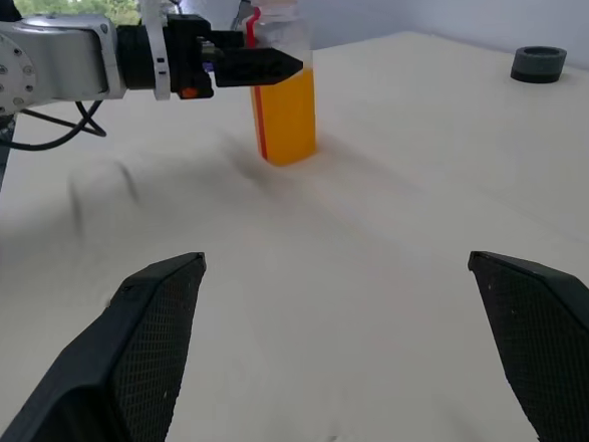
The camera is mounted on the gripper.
the surface at <453, 205> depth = 34 cm
the drink near <284, 118> depth (from camera) = 38 cm
farther item, the surface at <301, 437> vs the surface at <537, 224> = the surface at <537, 224>
the surface at <103, 257> distance from viewpoint = 32 cm
estimated 3D distance, the drink near <284, 118> to the surface at <259, 406> = 26 cm
deeper of the surface at <259, 406> and the surface at <530, 226> = the surface at <530, 226>
camera-to-surface at <146, 17> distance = 30 cm
real distance the surface at <103, 257> to the surface at <537, 224> = 35 cm
